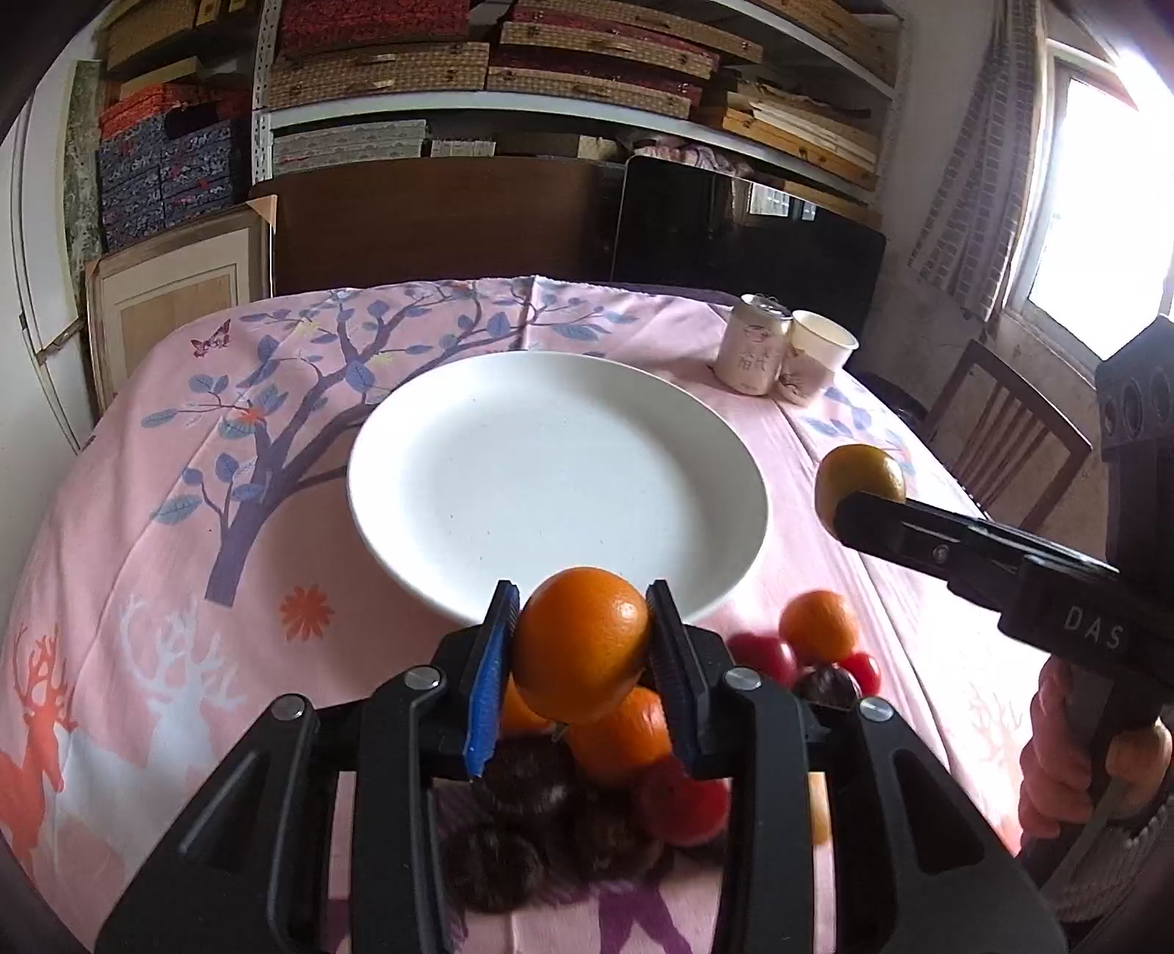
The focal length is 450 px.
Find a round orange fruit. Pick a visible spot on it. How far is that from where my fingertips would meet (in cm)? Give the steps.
Where the fingertips would meet: pixel (580, 601), depth ≈ 13.1 cm
Round orange fruit: pixel (580, 637), depth ≈ 9.6 cm
Forward = object depth - fingertip depth = 9.6 - 13.1 = -3.5 cm
Right of the fingertips ≈ 0.0 cm
Down from the fingertips ≈ -0.1 cm
Straight-line distance = √(forward² + right² + down²) = √((-3.5)² + 0.0² + (-0.1)²) = 3.5 cm
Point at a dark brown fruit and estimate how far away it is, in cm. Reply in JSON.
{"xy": [527, 783], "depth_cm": 14.3}
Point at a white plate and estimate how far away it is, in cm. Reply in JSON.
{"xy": [515, 465], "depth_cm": 29.7}
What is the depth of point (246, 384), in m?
0.33
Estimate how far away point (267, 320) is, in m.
0.40
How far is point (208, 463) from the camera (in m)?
0.25
